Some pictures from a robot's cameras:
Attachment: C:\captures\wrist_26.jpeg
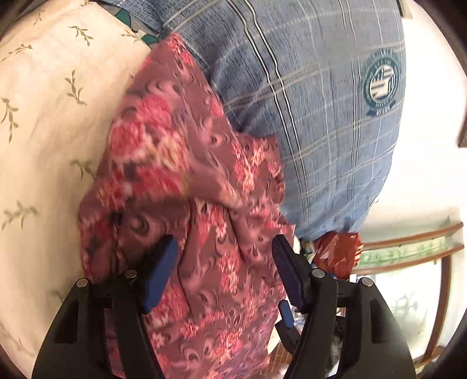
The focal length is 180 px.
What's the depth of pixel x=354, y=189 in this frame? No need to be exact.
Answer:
18 inches.
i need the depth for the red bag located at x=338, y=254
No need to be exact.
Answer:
27 inches.
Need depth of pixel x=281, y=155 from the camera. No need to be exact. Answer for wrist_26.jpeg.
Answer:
13 inches.
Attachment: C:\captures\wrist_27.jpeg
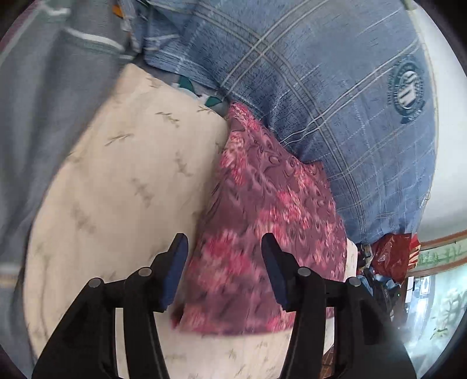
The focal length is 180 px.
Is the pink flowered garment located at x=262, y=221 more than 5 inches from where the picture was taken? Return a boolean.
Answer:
True
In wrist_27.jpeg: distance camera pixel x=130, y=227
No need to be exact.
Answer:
5 inches.
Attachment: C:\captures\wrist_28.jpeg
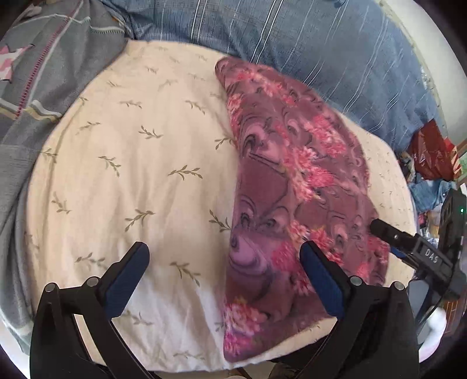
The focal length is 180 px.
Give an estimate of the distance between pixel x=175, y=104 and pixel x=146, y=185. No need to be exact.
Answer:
4 inches.
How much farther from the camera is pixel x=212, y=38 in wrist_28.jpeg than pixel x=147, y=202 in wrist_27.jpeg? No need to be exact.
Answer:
5 inches.
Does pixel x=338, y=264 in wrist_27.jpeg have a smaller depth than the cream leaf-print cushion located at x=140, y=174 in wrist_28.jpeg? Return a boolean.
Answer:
False
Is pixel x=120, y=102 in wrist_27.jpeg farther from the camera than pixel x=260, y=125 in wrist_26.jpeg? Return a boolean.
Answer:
False
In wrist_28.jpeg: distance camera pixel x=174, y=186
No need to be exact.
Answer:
5 inches.
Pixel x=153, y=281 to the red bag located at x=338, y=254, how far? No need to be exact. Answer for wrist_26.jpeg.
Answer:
33 inches.
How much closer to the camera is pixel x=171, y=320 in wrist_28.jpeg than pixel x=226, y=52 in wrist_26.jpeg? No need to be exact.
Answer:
3 inches.
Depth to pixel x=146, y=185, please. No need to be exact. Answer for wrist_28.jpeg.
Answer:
5 inches.
